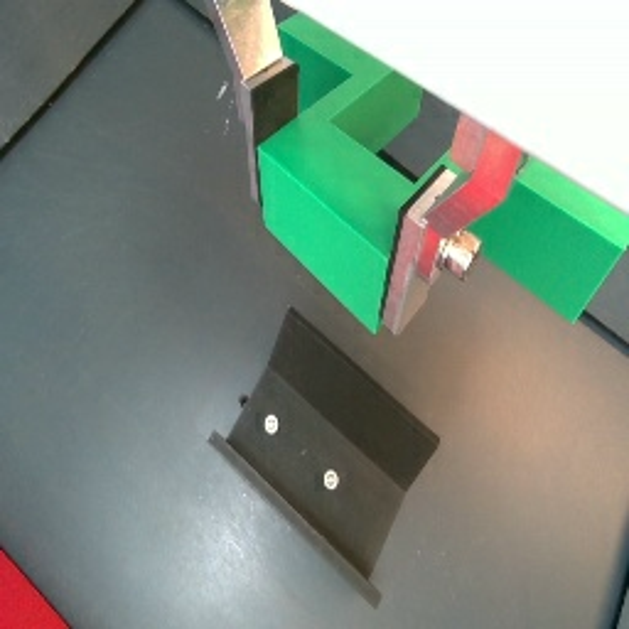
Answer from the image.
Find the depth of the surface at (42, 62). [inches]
The depth is 13.2 inches.
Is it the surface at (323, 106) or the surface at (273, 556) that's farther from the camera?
I'd go with the surface at (273, 556).
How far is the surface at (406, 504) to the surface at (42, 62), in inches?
Somewhere around 16.1 inches.
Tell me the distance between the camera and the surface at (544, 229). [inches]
5.6 inches.
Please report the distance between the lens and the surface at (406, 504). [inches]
Roughly 10.8 inches.
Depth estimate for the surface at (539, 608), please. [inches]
Somewhere near 10.2 inches.
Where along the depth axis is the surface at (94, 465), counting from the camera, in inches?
It's about 10.6 inches away.
